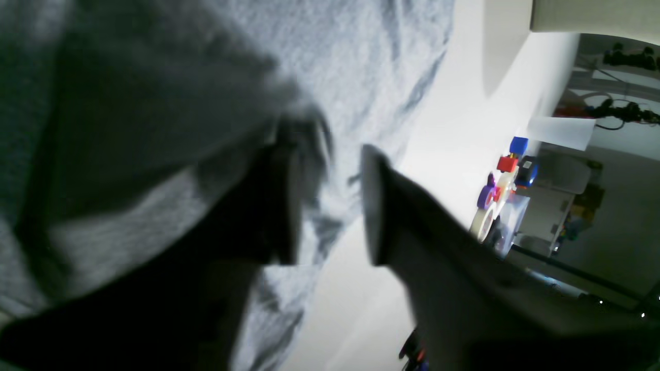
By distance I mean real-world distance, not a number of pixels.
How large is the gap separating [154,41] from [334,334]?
0.989 ft

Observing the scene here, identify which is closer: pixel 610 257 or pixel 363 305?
pixel 363 305

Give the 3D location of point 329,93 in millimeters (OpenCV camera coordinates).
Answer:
(-1, -55, 168)

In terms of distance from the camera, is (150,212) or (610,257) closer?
(150,212)

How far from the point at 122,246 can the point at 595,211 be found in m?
4.514

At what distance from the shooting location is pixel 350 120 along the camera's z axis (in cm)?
19.2

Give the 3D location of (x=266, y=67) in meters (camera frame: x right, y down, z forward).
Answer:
(-0.030, -0.056, 0.132)

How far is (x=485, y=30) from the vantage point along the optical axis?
35.4 cm

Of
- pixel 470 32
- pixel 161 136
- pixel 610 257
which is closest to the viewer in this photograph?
pixel 161 136

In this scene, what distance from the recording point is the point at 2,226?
0.084m

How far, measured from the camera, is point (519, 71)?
569 millimetres

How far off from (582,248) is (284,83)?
4.568 meters

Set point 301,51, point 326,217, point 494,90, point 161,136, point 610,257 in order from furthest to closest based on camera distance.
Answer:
point 610,257, point 494,90, point 326,217, point 301,51, point 161,136

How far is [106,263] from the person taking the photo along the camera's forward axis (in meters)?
0.107

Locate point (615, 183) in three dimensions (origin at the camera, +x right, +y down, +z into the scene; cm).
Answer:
(322.3, -3.3, 314.6)

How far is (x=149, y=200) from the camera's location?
11.0cm

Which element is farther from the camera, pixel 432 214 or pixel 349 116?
pixel 349 116

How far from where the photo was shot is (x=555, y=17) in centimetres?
48.5

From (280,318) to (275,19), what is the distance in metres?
0.202

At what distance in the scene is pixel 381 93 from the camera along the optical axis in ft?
0.733

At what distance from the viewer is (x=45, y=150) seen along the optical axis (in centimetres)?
8.6

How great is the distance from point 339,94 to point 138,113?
0.110 m

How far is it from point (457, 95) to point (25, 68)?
373mm
